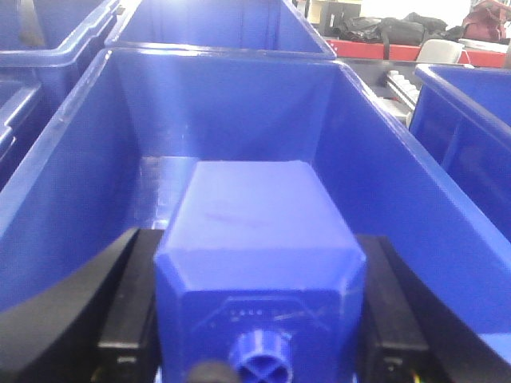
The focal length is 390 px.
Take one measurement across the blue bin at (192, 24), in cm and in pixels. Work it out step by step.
Real span ≈ 33.3 cm
Edge pixels: (119, 22), (313, 29)
Span in pixels = sqrt((313 - 119)^2 + (29 - 22)^2) = 194 px
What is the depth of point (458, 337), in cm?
7.4
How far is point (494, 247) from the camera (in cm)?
26.9
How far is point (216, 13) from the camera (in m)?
0.897
